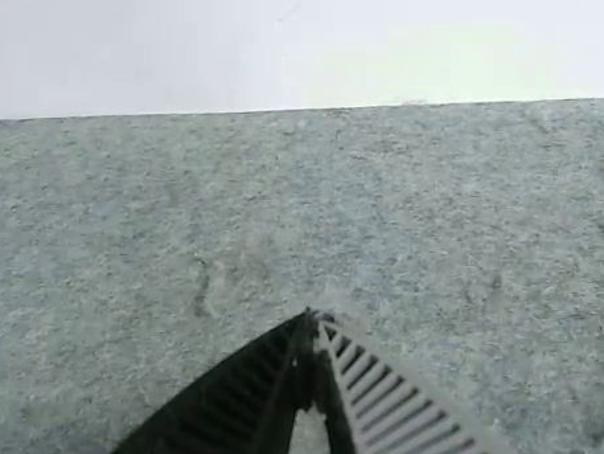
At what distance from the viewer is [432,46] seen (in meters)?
0.426

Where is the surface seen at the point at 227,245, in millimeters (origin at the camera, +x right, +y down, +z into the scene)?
(-41, 10, 334)

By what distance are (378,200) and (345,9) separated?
148mm

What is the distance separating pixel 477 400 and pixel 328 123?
10.12 inches

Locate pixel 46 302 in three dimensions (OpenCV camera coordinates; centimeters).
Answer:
(-12.8, 3.8, 31.1)

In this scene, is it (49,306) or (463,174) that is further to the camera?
(463,174)

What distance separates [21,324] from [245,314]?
10.9 cm

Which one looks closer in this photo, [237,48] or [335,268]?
[335,268]

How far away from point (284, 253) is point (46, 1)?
260 mm

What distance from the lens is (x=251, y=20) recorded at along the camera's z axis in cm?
42.5

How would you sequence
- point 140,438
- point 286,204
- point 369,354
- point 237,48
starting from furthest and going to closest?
point 237,48
point 286,204
point 369,354
point 140,438

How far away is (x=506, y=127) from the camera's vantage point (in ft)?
1.348

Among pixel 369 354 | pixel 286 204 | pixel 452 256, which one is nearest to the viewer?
pixel 369 354

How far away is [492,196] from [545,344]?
0.383 feet

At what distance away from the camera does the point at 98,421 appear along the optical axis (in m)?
0.248

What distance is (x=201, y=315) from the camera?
0.291 metres

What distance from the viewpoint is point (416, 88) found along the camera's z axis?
1.462 ft

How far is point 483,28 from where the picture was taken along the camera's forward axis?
1.362ft

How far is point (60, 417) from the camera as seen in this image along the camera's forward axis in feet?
0.826

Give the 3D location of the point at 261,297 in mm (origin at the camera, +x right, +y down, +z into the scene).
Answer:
(-20, 35, 297)

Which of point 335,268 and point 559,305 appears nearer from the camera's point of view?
point 559,305

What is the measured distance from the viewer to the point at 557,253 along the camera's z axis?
0.301 meters

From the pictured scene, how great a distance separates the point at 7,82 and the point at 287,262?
0.293 metres
